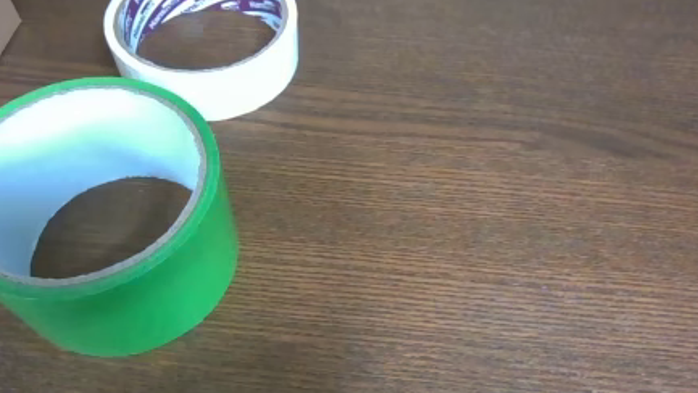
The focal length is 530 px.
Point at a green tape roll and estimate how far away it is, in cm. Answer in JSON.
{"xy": [94, 131], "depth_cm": 20.1}
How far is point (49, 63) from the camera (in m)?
0.26
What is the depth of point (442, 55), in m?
0.27
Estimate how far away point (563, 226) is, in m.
0.22
